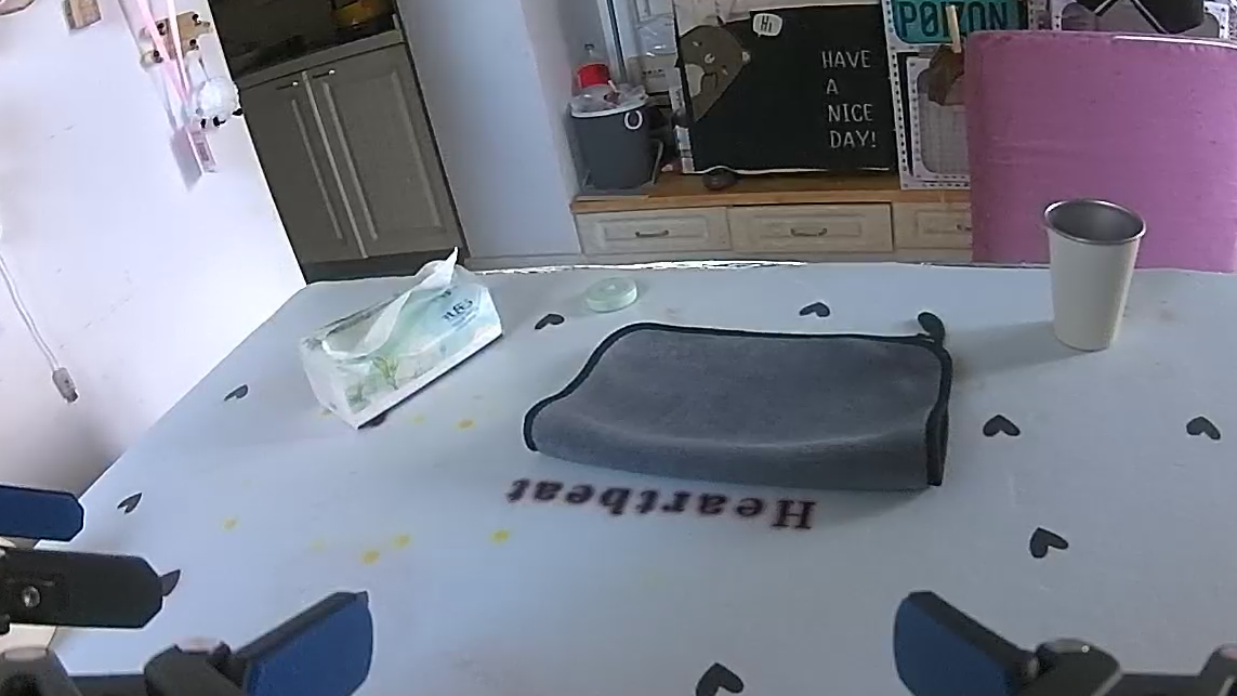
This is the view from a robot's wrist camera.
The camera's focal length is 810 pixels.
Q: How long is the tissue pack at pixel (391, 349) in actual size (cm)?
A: 19.1 cm
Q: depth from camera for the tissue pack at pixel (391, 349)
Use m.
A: 0.697 m
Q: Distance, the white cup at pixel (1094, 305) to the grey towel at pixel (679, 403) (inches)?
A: 13.5 in
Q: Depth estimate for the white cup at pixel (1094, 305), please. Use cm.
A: 55.9 cm
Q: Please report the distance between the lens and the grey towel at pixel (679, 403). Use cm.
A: 61.7 cm
